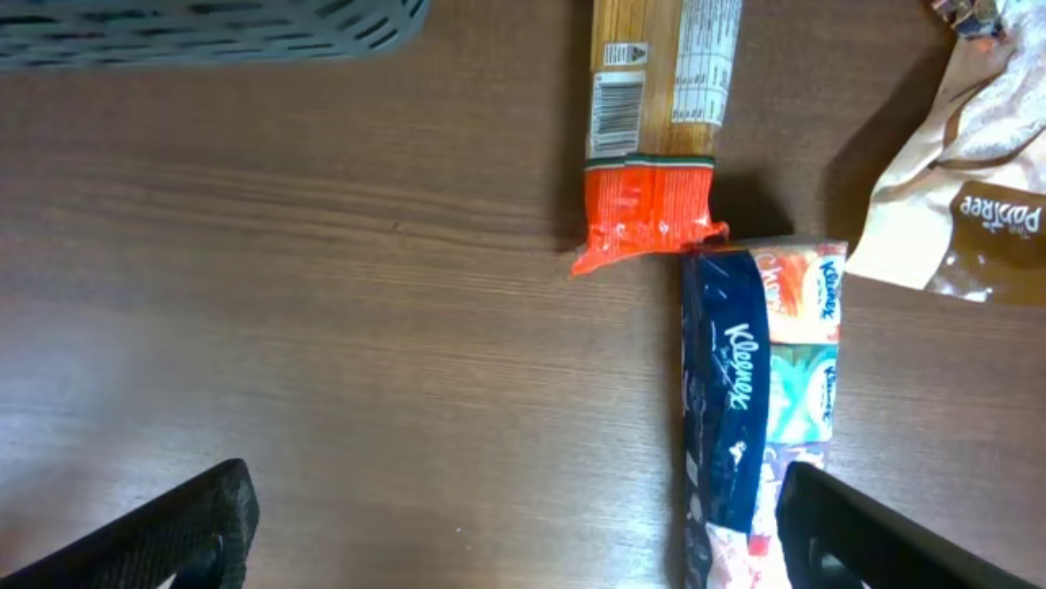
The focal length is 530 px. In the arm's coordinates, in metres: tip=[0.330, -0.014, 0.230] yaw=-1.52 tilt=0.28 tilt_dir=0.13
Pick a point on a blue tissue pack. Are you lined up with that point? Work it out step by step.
Blue tissue pack: at (760, 393)
Spot straight below the gripper: (529, 291)
Error right in the picture ≈ 0.120 m
Error up in the picture ≈ -0.041 m
Picture right, in the arm's axes = (cos(yaw), sin(yaw)) = (cos(-1.52), sin(-1.52)) = (0.051, -0.999)
Picture up, in the arm's axes = (-sin(yaw), cos(yaw)) = (0.999, 0.051)
Move = error right × picture right + error up × picture up = 0.120 × (0.051, -0.999) + (-0.041) × (0.999, 0.051) = (-0.035, -0.122) m
Target = tip + move = (0.330, -0.014) + (-0.035, -0.122) = (0.295, -0.136) m
Distance to move = √((-0.035)² + (-0.122)²) = 0.127 m
Lined up (within 0.02 m)? 0.127 ≥ 0.02, so no
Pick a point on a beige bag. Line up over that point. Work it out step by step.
Beige bag: at (965, 195)
Spot straight below the gripper: (529, 291)
Error right in the picture ≈ 0.236 m
Error up in the picture ≈ 0.060 m
Picture right, in the arm's axes = (cos(yaw), sin(yaw)) = (cos(-1.52), sin(-1.52)) = (0.051, -0.999)
Picture up, in the arm's axes = (-sin(yaw), cos(yaw)) = (0.999, 0.051)
Move = error right × picture right + error up × picture up = 0.236 × (0.051, -0.999) + 0.060 × (0.999, 0.051) = (0.072, -0.233) m
Target = tip + move = (0.330, -0.014) + (0.072, -0.233) = (0.402, -0.247) m
Distance to move = √(0.072² + (-0.233)²) = 0.244 m
Lined up before moving (within 0.02 m)? 0.244 ≥ 0.02, so no
